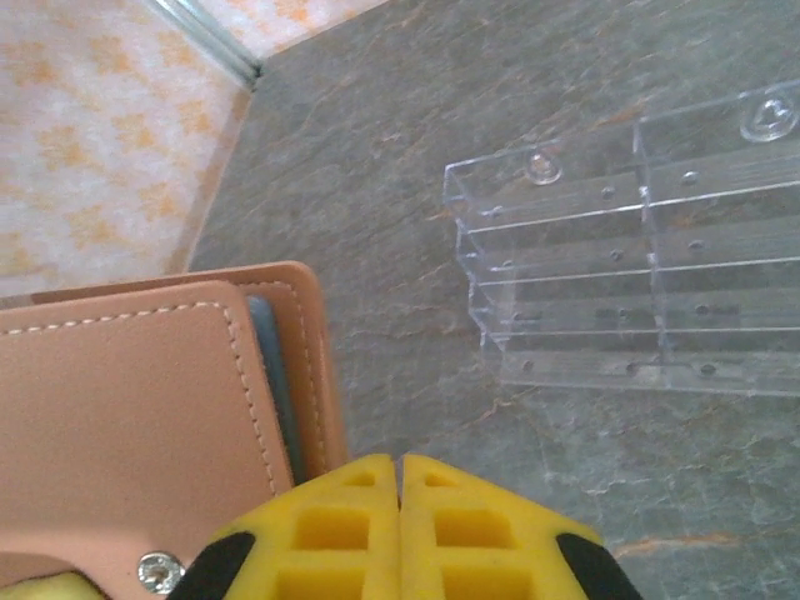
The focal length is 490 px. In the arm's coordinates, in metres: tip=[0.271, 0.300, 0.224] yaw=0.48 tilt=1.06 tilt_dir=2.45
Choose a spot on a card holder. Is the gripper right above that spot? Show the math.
Card holder: at (143, 438)
Going straight down, the gripper lands at: (642, 523)
Offset right in the image ≈ -0.028 m
Offset up in the image ≈ 0.004 m
Image right, in the arm's axes = (cos(yaw), sin(yaw)) = (cos(0.48), sin(0.48)) = (0.887, 0.462)
Image up, in the arm's axes = (-sin(yaw), cos(yaw)) = (-0.462, 0.887)
Move = offset right · image right + offset up · image up = -0.028 · (0.887, 0.462) + 0.004 · (-0.462, 0.887) = (-0.027, -0.009) m
Goal = tip + move = (0.271, 0.300) + (-0.027, -0.009) = (0.244, 0.291) m
Length of the move = √((-0.027)² + (-0.009)²) = 0.028 m
Lined up (within 0.02 m)? 0.028 ≥ 0.02, so no
